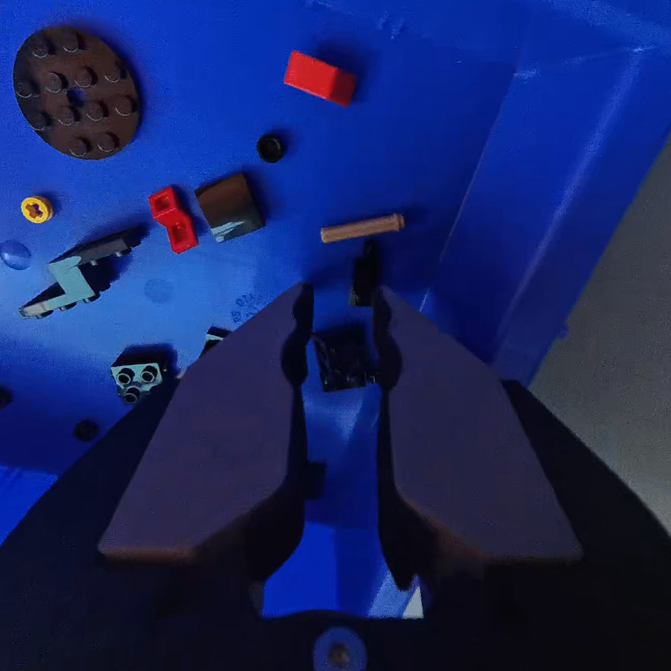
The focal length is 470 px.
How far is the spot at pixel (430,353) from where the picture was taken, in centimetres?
10.2 centimetres.
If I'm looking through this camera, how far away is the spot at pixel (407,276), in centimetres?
15.3 centimetres.
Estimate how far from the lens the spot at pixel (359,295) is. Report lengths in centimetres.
15.0 centimetres.
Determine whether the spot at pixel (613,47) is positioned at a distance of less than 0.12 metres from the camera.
Yes.
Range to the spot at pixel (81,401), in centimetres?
17.3 centimetres.
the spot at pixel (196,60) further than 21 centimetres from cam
No.
